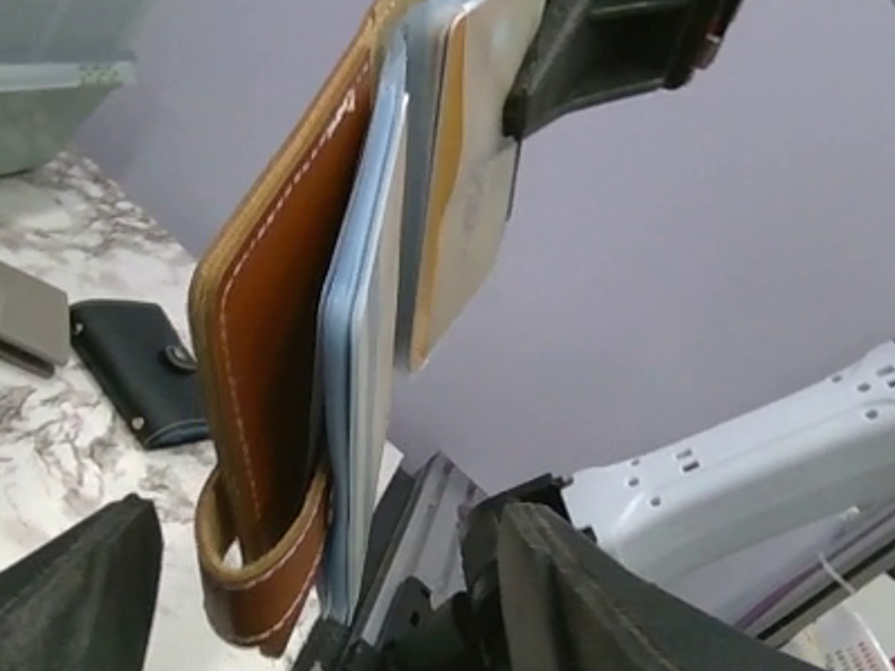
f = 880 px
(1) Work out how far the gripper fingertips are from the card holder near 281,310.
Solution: 44 mm
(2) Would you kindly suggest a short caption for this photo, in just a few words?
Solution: Open brown leather wallet held up
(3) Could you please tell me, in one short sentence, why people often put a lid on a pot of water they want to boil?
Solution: A lid traps heat, so the water boils sooner.
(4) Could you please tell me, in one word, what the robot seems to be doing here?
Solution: Grasping
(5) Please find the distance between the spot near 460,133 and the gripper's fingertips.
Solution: 85 mm
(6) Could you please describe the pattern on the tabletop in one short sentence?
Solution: It has a white marble look with grey-brown veins.
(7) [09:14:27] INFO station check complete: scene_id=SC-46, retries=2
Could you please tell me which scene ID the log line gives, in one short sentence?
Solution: The scene ID is SC-46.
